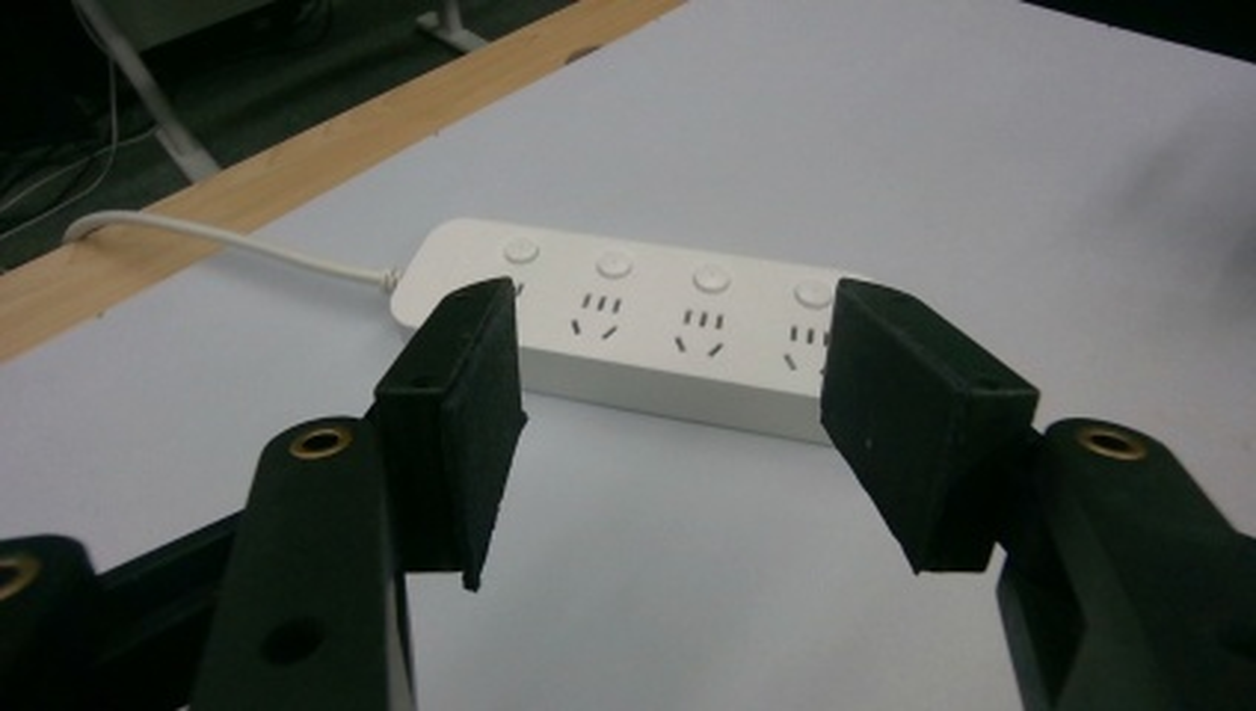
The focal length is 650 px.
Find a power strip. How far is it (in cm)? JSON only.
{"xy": [667, 333], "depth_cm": 25.7}
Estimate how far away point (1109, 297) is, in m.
0.303
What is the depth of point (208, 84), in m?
1.692
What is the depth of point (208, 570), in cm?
7.0
